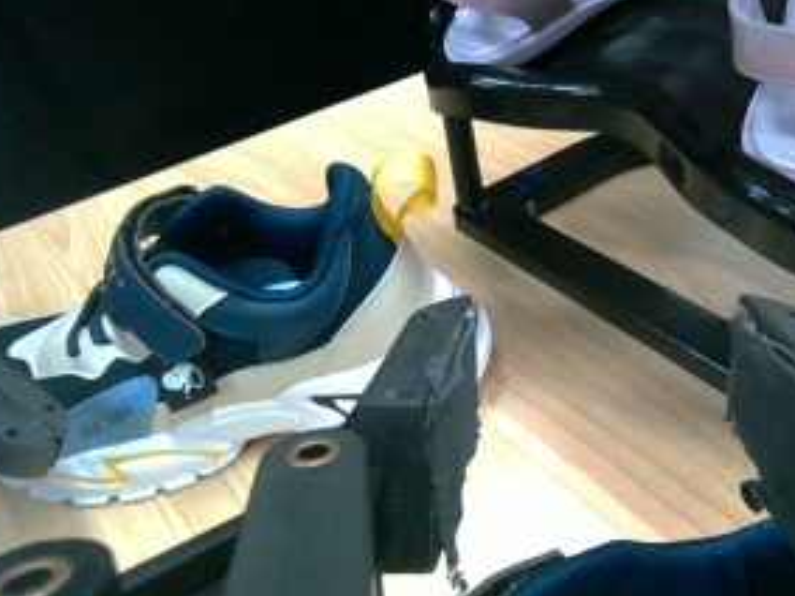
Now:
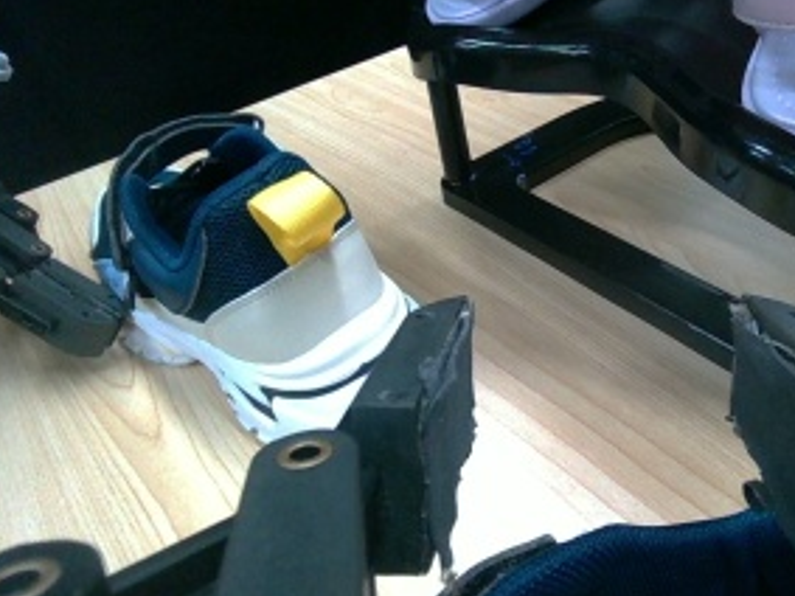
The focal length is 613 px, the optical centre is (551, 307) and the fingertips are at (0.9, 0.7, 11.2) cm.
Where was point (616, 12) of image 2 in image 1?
[624, 54]
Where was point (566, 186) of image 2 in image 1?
[573, 214]
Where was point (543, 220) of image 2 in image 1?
[551, 247]
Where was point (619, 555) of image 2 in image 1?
[623, 568]
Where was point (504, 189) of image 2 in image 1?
[513, 216]
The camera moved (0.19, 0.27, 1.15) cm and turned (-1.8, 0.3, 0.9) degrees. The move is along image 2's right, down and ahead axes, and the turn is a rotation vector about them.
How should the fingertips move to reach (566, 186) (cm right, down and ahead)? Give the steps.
Match in image 1: (573, 214)
Lens distortion: small
Corrected for the turn = (573, 214) rotated by (1.8, -0.3, -0.9) degrees = (568, 194)
Shift in y = 194 - 186 = 8 px, too small to triangulate
Depth ≈ 36.7 cm
Right of the camera = (x - centre x) * depth / focal length = (566 - 551) * 36.7 / 613 = 0.9 cm
Down from the camera = (y - centre y) * depth / focal length = (186 - 307) * 36.7 / 613 = -7.2 cm
Offset = (right, down, depth) - fingertips = (0.9, -7.2, 36.7) - (0.9, 0.7, 11.2) = (0.0, -7.9, 25.5) cm
Between the fingers? no
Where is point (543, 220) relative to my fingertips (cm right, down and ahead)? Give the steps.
Match in image 1: (551, 247)
Lens distortion: small
Corrected for the turn = (551, 247) rotated by (1.8, -0.3, -0.9) degrees = (547, 228)
Shift in y = 228 - 220 = 8 px, too small to triangulate
Depth ≈ 32.3 cm
Right of the camera = (x - centre x) * depth / focal length = (543 - 551) * 32.3 / 613 = -0.4 cm
Down from the camera = (y - centre y) * depth / focal length = (220 - 307) * 32.3 / 613 = -4.6 cm
Offset = (right, down, depth) - fingertips = (-0.4, -4.6, 32.3) - (0.9, 0.7, 11.2) = (-1.3, -5.3, 21.1) cm
Between the fingers? no
